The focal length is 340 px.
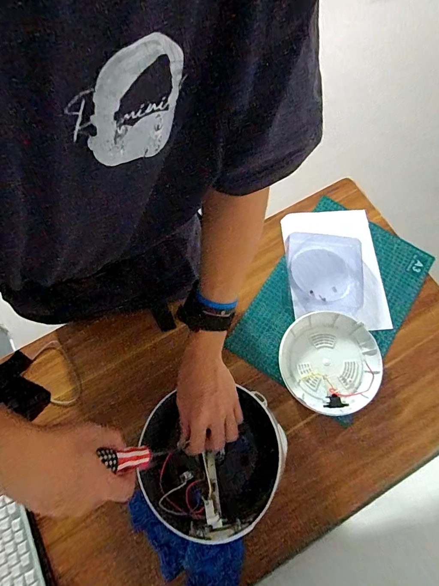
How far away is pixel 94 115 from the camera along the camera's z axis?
0.211 m

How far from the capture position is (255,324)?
75.0cm

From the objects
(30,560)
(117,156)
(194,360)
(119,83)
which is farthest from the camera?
(30,560)

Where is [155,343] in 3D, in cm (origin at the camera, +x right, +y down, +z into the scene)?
(-14.1, 11.1, 73.8)

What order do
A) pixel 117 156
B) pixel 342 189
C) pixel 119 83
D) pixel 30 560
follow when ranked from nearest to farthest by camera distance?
pixel 119 83
pixel 117 156
pixel 30 560
pixel 342 189

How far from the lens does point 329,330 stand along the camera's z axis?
0.736m

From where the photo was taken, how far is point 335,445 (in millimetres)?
705

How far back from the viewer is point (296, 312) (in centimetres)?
75.2

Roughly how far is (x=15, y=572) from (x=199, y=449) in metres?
0.448

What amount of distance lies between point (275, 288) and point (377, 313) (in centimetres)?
23.1

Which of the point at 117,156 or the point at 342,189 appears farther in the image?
the point at 342,189

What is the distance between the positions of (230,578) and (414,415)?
453mm

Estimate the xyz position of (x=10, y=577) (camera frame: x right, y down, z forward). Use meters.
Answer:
(-0.367, 0.500, 0.590)

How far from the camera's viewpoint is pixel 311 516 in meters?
0.668

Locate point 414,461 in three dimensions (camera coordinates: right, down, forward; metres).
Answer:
(0.375, 0.323, 0.644)

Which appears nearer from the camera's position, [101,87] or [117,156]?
[101,87]

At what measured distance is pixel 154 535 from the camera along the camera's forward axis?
546mm

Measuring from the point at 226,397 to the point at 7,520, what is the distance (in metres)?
0.497

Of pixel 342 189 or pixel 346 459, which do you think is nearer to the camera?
pixel 346 459

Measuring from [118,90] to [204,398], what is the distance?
37.5 cm

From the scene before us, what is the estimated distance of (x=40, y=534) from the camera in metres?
0.619

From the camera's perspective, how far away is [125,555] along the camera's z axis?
1.988 ft

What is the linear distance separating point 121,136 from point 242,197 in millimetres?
191
